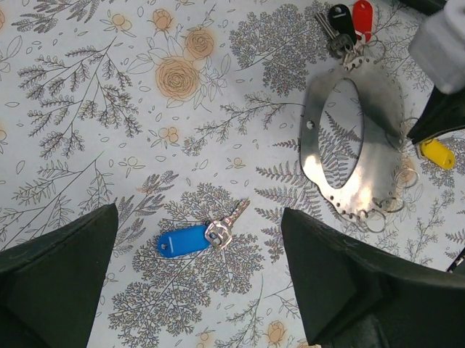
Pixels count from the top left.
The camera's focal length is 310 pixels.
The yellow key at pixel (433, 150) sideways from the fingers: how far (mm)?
right by 252
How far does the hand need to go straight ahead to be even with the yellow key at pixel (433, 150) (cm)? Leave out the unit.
16
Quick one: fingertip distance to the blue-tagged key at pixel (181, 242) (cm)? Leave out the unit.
12
